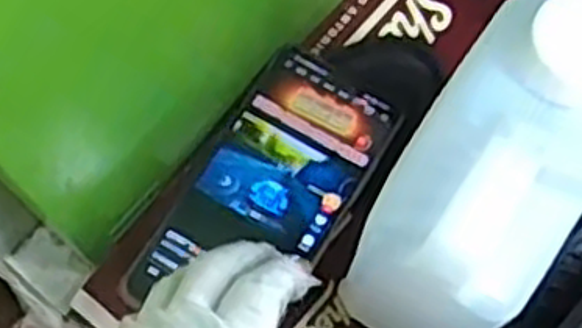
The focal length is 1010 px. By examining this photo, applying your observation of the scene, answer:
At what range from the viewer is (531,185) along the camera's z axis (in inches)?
14.44

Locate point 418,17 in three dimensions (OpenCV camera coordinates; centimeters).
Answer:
(7.4, -8.5, 59.4)

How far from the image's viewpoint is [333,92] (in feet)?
1.802

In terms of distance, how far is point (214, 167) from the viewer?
1.725 ft

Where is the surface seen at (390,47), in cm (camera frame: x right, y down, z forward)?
(5.8, -6.7, 58.9)

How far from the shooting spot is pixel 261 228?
20.43 inches

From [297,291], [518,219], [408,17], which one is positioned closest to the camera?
[518,219]

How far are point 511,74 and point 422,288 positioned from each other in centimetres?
9.0

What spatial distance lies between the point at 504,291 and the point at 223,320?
0.355ft

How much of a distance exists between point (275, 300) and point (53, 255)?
0.703 feet

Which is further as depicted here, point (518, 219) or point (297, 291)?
point (297, 291)

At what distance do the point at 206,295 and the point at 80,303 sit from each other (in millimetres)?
167

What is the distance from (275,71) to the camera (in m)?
0.554

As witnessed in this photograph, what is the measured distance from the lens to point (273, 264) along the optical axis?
42.6 centimetres

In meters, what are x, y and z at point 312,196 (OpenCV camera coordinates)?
(0.011, 0.017, 0.526)

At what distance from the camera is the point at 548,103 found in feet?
1.280

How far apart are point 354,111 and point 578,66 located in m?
0.178

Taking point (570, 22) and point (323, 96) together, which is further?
point (323, 96)

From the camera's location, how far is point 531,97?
0.392 m

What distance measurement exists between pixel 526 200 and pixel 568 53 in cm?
6.0

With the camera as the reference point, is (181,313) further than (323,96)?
No

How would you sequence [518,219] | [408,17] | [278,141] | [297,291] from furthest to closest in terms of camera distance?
[408,17] > [278,141] > [297,291] > [518,219]

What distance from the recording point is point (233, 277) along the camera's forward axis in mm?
415
